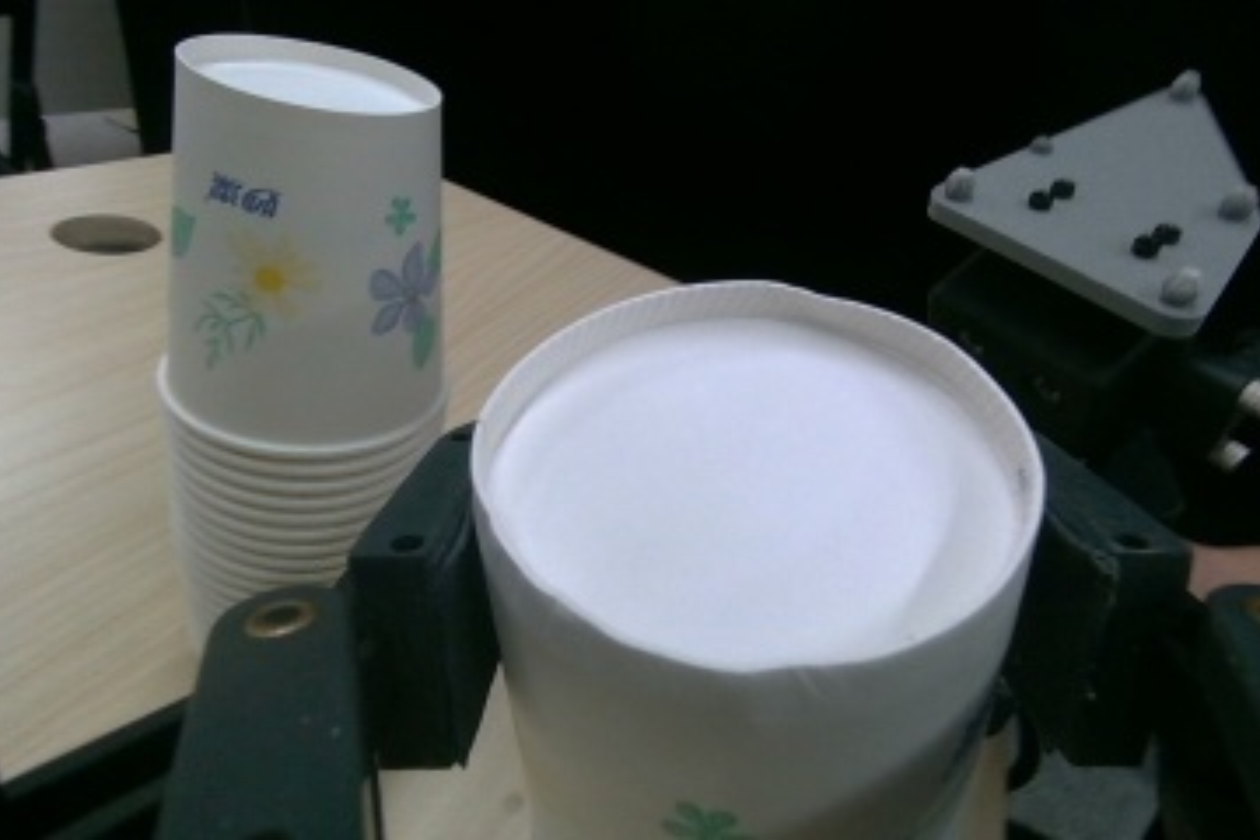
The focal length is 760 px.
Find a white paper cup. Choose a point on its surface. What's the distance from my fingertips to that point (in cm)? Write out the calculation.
Where the fingertips would meet: at (730, 463), depth ≈ 11.2 cm
White paper cup: at (757, 463), depth ≈ 8.0 cm
Forward = object depth - fingertip depth = 8.0 - 11.2 = -3.2 cm
Right of the fingertips ≈ 0.0 cm
Down from the fingertips ≈ -0.2 cm
Total distance = √(forward² + right² + down²) = √((-3.2)² + 0.0² + (-0.2)²) = 3.2 cm
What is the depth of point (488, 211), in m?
0.60
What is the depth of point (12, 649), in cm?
22.3
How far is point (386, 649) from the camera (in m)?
0.07
